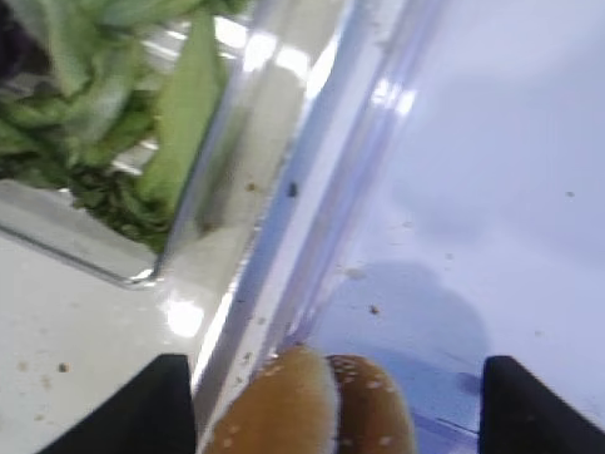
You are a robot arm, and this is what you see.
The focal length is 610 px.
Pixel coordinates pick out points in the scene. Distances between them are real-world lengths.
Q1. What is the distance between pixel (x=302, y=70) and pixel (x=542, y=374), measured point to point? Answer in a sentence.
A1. Measured in 3D, the distance from pixel (x=302, y=70) to pixel (x=542, y=374) is 6.0 inches.

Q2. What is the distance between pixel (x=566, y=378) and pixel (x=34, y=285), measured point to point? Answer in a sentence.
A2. Measured in 3D, the distance from pixel (x=566, y=378) to pixel (x=34, y=285) is 8.6 inches.

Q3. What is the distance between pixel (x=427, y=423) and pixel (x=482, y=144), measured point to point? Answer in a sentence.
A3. Measured in 3D, the distance from pixel (x=427, y=423) to pixel (x=482, y=144) is 4.5 inches.

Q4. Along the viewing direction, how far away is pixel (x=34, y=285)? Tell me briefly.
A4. The depth at pixel (x=34, y=285) is 10.2 inches.

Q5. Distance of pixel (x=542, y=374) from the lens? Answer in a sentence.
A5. The estimated depth of pixel (x=542, y=374) from the camera is 9.4 inches.

